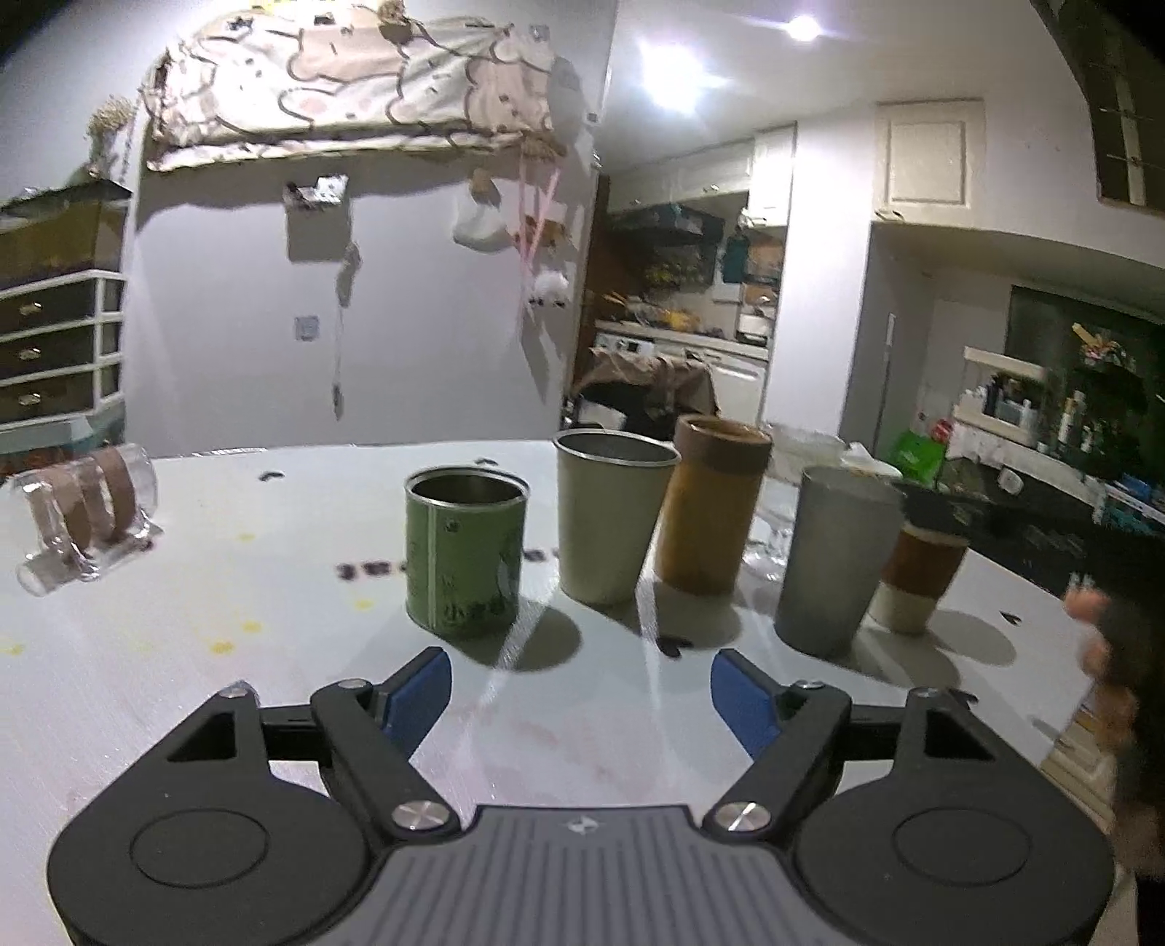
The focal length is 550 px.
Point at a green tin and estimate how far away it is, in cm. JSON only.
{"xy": [467, 554], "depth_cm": 30.1}
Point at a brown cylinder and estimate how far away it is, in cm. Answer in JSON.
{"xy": [711, 503], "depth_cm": 38.5}
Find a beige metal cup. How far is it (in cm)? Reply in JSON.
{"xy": [609, 517], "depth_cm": 34.8}
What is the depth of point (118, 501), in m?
0.33
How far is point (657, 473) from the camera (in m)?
0.34
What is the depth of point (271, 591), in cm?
33.1
